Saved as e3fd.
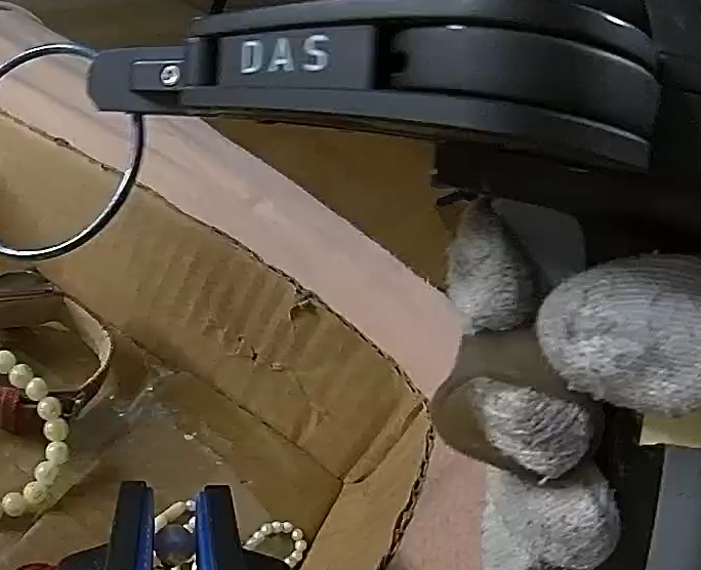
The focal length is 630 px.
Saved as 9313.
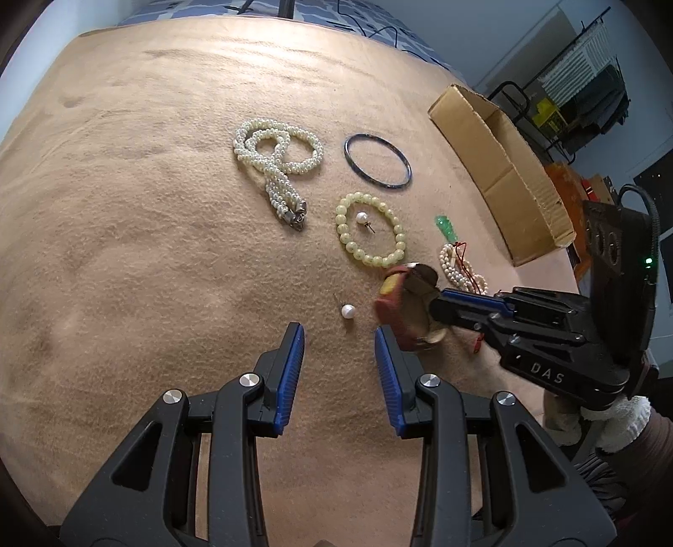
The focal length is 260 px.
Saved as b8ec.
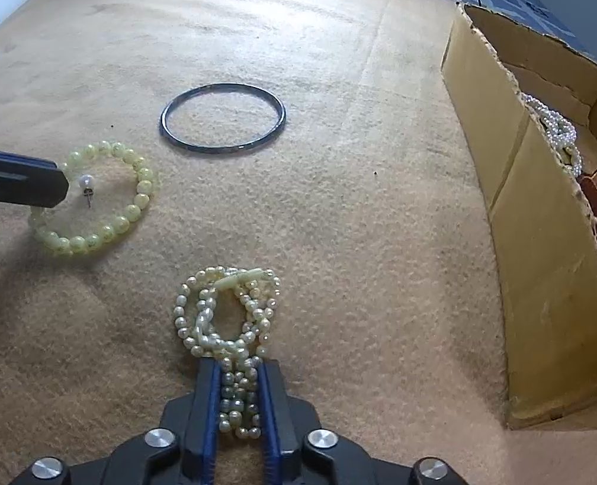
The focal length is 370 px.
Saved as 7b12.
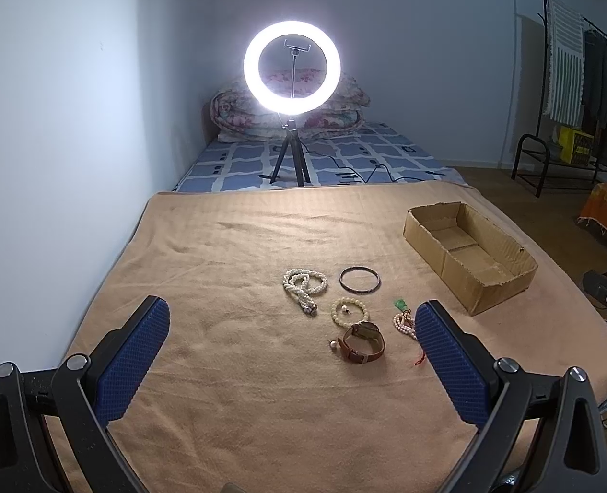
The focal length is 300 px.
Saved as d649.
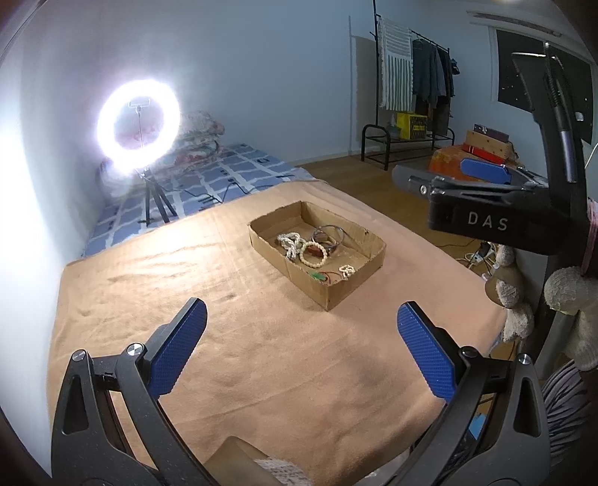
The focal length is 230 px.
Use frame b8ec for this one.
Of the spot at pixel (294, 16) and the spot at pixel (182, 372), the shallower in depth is the spot at pixel (182, 372).
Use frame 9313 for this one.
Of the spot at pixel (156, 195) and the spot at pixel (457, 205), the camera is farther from the spot at pixel (457, 205).
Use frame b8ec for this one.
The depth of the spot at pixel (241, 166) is 17.4 cm.
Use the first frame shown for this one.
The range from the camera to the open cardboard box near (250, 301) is 22.8 cm.
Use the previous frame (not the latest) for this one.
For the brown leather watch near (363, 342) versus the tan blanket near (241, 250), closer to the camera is the brown leather watch.
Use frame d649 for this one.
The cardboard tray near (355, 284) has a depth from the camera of 40.5 cm.
